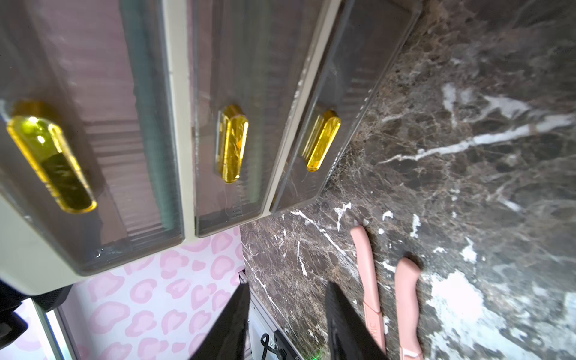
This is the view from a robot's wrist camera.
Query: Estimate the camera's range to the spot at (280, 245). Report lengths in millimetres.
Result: The depth is 382 mm.
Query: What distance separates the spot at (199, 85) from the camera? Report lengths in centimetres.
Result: It's about 9.4 cm away.
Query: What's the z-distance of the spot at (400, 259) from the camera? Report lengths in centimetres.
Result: 19.0 cm or so.
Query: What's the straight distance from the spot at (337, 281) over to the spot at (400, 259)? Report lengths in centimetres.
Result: 10.5 cm
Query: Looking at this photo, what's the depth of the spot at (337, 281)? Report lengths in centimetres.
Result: Approximately 27.0 cm.
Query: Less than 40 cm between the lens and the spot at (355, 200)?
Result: yes
